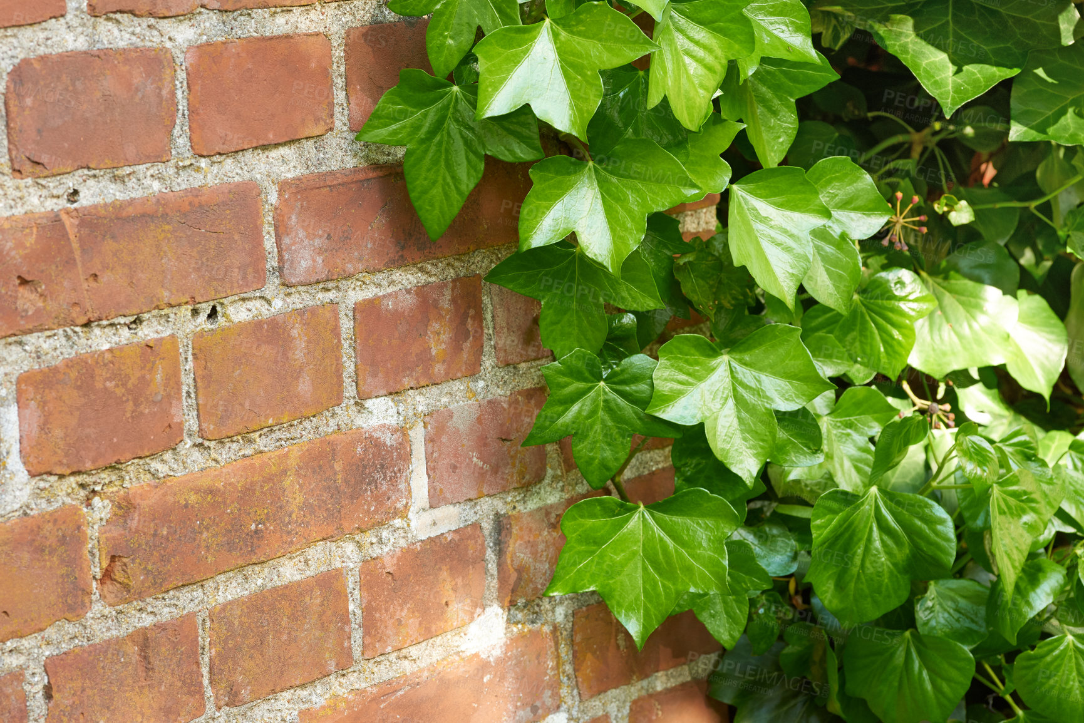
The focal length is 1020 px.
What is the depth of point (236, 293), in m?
0.609
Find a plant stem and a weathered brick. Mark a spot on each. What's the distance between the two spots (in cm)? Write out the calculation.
Plant stem: pixel (622, 468), depth ≈ 70.7 cm
Weathered brick: pixel (250, 511), depth ≈ 62.6 cm
Gap in the image plane ≈ 23.6 cm
Depth gap = 70.7 − 62.6 = 8.1 cm
Straight-line distance = √(gap in the image plane² + depth gap²) = √(23.6² + 8.1²) = 25.0 cm
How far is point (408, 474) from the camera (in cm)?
67.8
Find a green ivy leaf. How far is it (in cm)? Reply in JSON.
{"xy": [644, 554], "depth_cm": 67.3}
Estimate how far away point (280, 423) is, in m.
0.632
